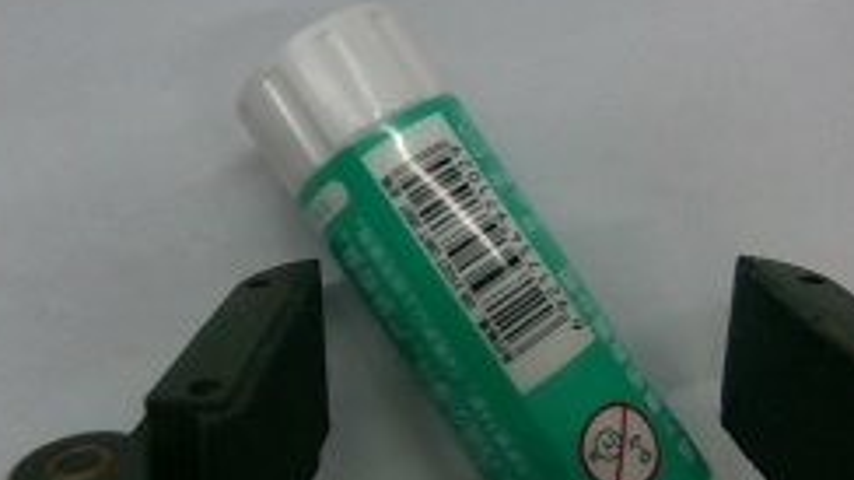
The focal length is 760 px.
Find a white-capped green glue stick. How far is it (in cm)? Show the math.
Pixel: (586, 457)
Edge pixels: (448, 419), (602, 317)
Span in pixels = sqrt((602 - 448)^2 + (419 - 317)^2) = 185 px
True span ≈ 2.2 cm
Depth = focal length * true span / span in pixels = 760 * 2.2 / 185 = 9.0 cm
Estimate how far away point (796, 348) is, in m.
0.079
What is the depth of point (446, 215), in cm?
8.5
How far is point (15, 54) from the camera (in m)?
0.106
